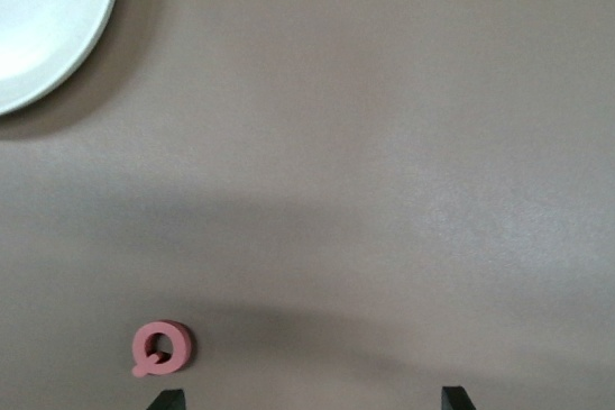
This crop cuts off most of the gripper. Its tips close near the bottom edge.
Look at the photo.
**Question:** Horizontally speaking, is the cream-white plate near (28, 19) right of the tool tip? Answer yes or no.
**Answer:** No

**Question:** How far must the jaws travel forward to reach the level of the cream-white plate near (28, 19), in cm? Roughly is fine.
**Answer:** 11 cm

